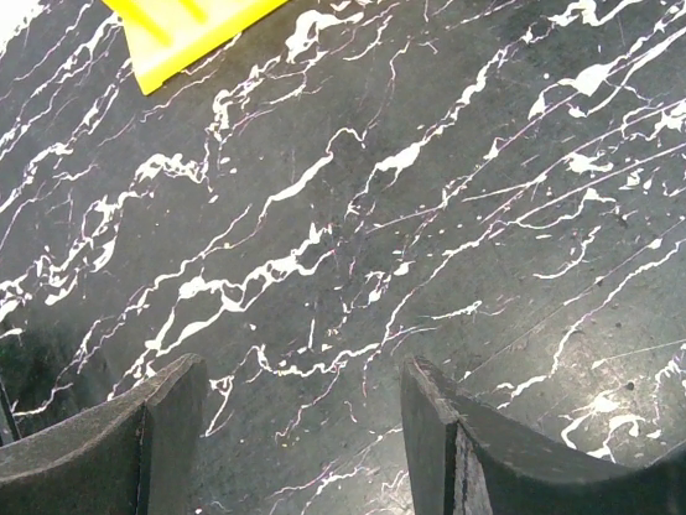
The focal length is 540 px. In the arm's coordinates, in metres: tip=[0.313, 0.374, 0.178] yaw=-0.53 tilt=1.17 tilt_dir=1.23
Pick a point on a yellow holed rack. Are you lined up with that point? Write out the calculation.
Yellow holed rack: at (175, 30)
Where the gripper would land if lowered vertically: (429, 401)
Offset right in the image ~ -0.169 m
Offset up in the image ~ 0.277 m
Image right, in the arm's axes = (cos(yaw), sin(yaw)) = (cos(-0.53), sin(-0.53)) = (0.863, -0.506)
Image up, in the arm's axes = (-sin(yaw), cos(yaw)) = (0.506, 0.863)
Move = offset right * image right + offset up * image up = -0.169 * (0.863, -0.506) + 0.277 * (0.506, 0.863) = (-0.006, 0.325) m
Goal = tip + move = (0.313, 0.374) + (-0.006, 0.325) = (0.307, 0.699) m
Distance to move = sqrt((-0.006)**2 + 0.325**2) = 0.325 m
Lined up (within 0.02 m)? 0.325 >= 0.02, so no
